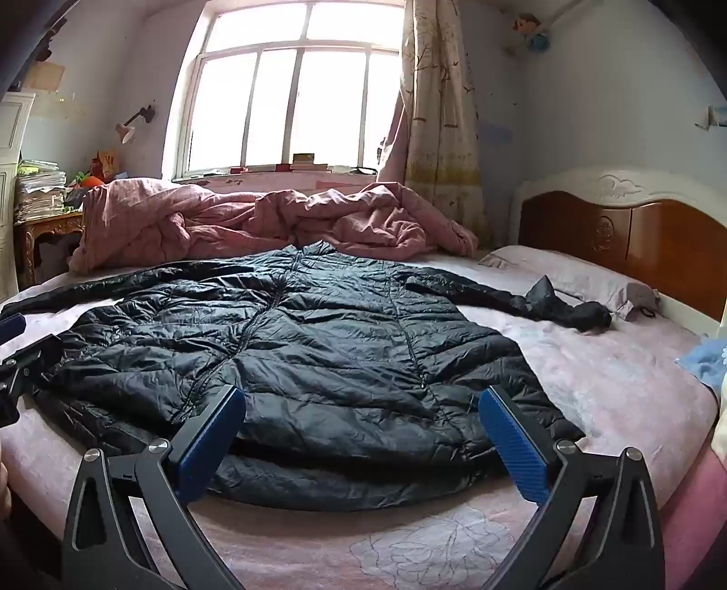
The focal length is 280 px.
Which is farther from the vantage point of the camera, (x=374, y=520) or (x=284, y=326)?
(x=284, y=326)

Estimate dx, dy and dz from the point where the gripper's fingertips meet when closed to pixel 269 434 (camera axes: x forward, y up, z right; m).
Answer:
(0.007, -0.035, -0.052)

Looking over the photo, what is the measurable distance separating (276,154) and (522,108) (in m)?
1.617

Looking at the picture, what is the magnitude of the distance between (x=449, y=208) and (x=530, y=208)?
50.4 cm

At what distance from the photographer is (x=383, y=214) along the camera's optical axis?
97.7cm

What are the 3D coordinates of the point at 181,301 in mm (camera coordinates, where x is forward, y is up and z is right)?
(354, 7, -267)

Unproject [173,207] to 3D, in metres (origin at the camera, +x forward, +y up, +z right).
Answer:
(0.648, 0.289, -0.553)

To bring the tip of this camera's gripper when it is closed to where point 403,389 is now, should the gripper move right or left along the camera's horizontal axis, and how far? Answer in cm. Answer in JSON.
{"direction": "right", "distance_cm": 3.2}

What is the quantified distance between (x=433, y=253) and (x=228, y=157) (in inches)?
54.00

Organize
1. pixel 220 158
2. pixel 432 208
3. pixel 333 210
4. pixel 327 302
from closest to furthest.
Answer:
pixel 327 302, pixel 333 210, pixel 432 208, pixel 220 158

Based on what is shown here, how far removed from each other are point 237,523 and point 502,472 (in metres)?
0.154

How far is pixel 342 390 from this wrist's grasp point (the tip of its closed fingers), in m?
0.062

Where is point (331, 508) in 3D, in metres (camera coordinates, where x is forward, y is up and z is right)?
(0.110, -0.099, -0.014)

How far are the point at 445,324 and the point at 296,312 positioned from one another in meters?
0.190

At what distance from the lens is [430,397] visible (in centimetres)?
20.4

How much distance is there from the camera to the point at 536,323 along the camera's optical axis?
1.316 ft

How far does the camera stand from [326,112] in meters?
1.392

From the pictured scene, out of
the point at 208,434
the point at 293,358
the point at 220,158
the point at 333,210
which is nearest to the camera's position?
the point at 208,434

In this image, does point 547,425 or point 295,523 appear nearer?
point 295,523

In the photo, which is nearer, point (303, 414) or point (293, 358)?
point (303, 414)

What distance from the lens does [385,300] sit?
1.421 ft

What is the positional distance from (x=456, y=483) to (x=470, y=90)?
5.293 ft

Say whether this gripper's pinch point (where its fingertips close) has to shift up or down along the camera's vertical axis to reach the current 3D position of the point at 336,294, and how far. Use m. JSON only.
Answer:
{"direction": "up", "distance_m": 0.054}

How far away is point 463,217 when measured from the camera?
131.7 cm

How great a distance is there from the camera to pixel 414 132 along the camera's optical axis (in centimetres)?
117.8

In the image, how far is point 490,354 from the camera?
23.8 centimetres

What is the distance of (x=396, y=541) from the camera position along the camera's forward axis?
0.098 meters
